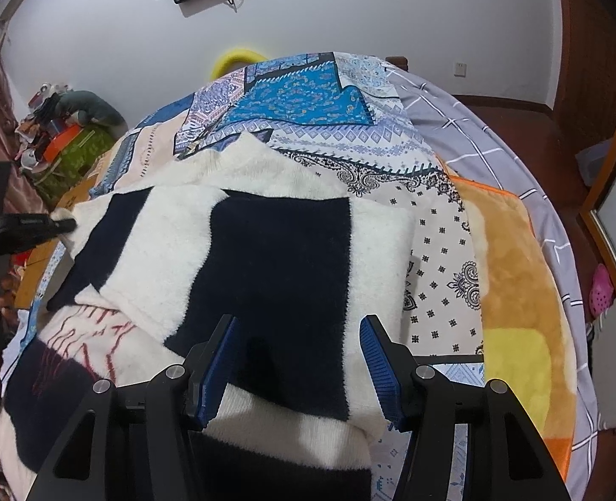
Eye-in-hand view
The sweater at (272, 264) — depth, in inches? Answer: Roughly 6.2 inches.
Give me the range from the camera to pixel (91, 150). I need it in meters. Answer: Estimated at 1.131 meters.
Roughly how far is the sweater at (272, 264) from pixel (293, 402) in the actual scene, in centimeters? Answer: It's about 8.2 centimeters.
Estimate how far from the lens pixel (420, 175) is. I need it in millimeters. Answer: Close to 280 millimeters.
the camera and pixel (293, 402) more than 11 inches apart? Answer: nope
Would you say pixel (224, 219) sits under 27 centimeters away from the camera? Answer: yep
